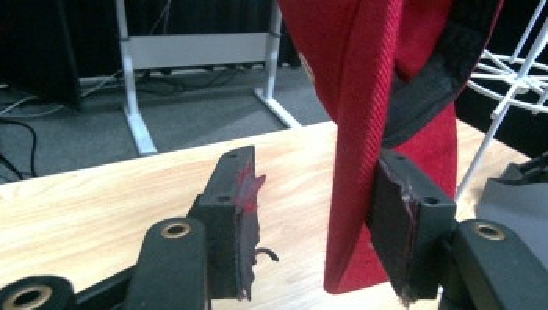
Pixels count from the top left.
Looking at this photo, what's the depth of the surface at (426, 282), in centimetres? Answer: 7.8 cm
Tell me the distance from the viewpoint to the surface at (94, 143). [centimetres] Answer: 149.8 cm
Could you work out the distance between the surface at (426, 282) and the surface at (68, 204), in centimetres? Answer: 39.3 cm
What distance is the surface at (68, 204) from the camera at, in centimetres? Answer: 37.1 cm
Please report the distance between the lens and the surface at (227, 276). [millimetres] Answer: 80 mm
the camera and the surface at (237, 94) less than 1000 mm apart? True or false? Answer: false
